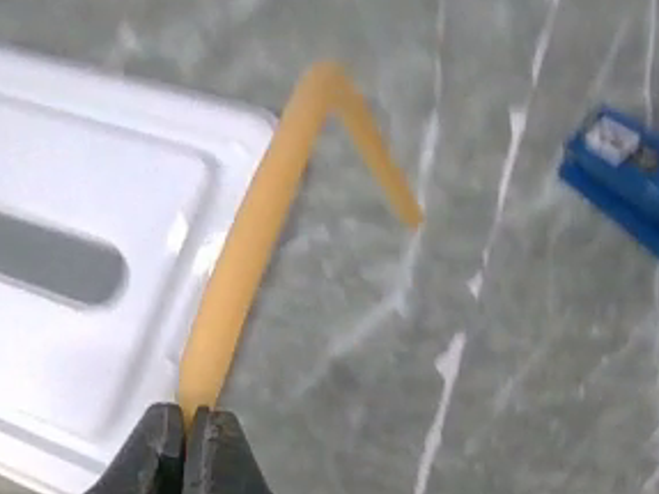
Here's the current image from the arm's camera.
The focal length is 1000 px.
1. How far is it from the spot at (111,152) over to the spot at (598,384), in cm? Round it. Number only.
27
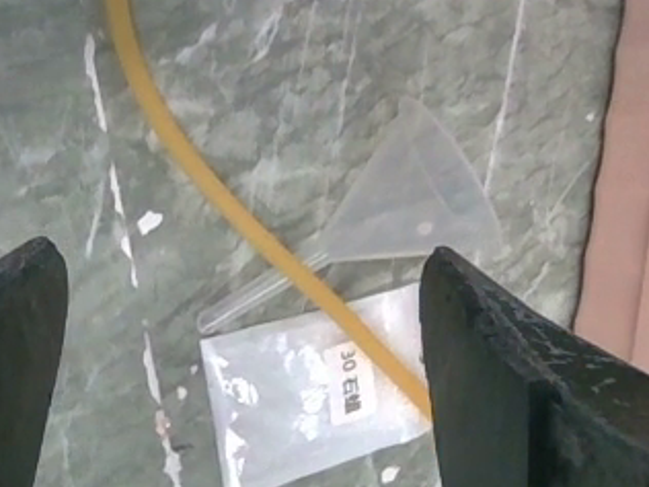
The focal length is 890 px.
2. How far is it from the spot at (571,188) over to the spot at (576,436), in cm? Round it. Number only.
32
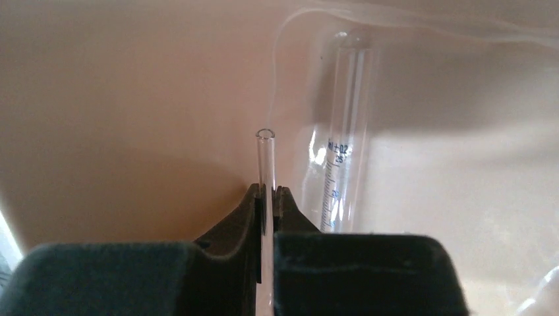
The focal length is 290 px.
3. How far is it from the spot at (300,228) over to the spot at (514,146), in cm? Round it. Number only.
12
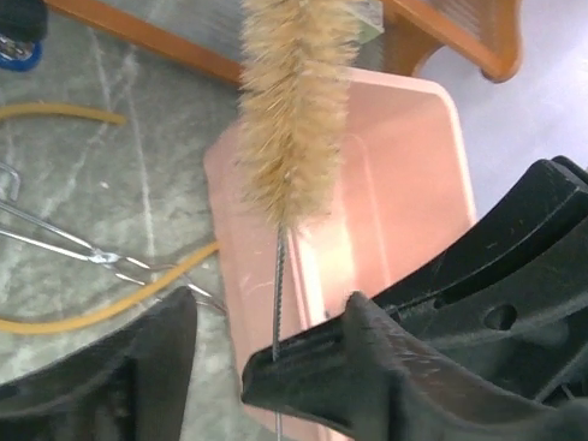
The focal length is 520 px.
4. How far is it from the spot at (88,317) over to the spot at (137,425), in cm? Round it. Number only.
31
